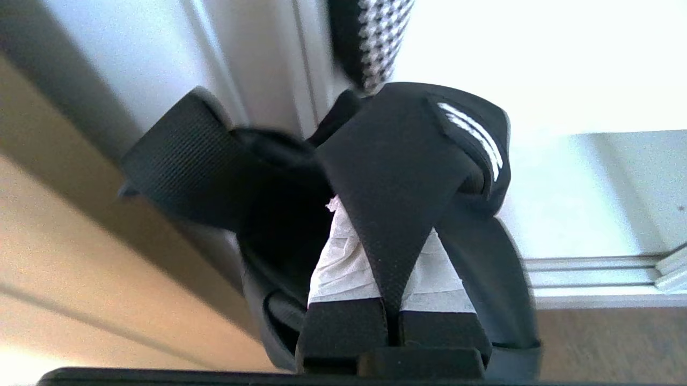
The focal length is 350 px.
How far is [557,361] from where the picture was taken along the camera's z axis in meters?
0.76

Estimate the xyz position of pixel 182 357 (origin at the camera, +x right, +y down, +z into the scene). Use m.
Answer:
(-0.273, 0.267, 0.576)

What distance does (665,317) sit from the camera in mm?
803

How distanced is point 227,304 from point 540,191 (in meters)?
0.86

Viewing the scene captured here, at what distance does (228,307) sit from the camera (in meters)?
0.41

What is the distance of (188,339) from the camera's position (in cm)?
48.4

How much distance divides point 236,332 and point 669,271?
0.92 meters

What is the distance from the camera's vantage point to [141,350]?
499 millimetres

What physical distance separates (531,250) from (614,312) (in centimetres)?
23.4

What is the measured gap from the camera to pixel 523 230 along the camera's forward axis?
2.843ft

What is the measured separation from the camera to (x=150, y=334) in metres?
0.45

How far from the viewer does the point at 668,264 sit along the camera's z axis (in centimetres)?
78.3

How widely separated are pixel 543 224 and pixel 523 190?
4.41 inches

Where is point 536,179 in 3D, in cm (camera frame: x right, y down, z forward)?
(53.1, -5.3, 95.9)

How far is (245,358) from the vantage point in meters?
0.58

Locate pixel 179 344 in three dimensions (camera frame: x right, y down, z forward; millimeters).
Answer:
(-242, 214, 504)
